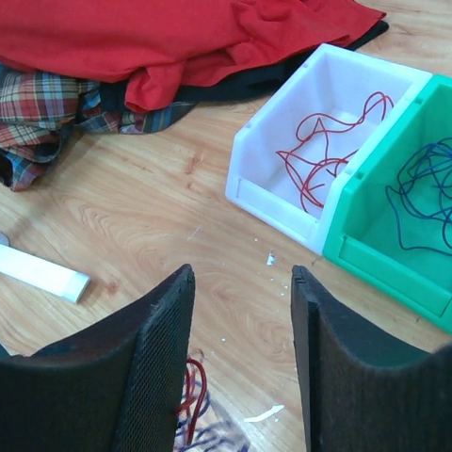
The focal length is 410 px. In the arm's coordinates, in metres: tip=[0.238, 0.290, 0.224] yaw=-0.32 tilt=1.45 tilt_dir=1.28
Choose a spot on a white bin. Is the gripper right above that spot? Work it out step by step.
White bin: at (331, 85)
Going straight down, the gripper lands at: (322, 390)
Error right in the image ≈ 0.042 m
Error up in the image ≈ 0.299 m
Image right, in the arm's axes = (cos(yaw), sin(yaw)) = (cos(-0.32), sin(-0.32)) = (0.949, -0.315)
Image up, in the arm's axes = (-sin(yaw), cos(yaw)) = (0.315, 0.949)
Move = error right × image right + error up × image up = 0.042 × (0.949, -0.315) + 0.299 × (0.315, 0.949) = (0.134, 0.271) m
Goal = tip + move = (0.238, 0.290) + (0.134, 0.271) = (0.372, 0.561) m
Distance to move = √(0.134² + 0.271²) = 0.302 m
Lined up (within 0.02 m)? 0.302 ≥ 0.02, so no
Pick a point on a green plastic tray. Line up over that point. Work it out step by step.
Green plastic tray: at (434, 121)
Going straight down, the gripper lands at: (322, 390)
Error right in the image ≈ 0.128 m
Error up in the image ≈ 0.217 m
Image right, in the arm's axes = (cos(yaw), sin(yaw)) = (cos(-0.32), sin(-0.32)) = (0.949, -0.315)
Image up, in the arm's axes = (-sin(yaw), cos(yaw)) = (0.315, 0.949)
Move = error right × image right + error up × image up = 0.128 × (0.949, -0.315) + 0.217 × (0.315, 0.949) = (0.190, 0.166) m
Goal = tip + move = (0.238, 0.290) + (0.190, 0.166) = (0.428, 0.456) m
Distance to move = √(0.190² + 0.166²) = 0.252 m
Lined up before the move (within 0.02 m)? 0.252 ≥ 0.02, so no
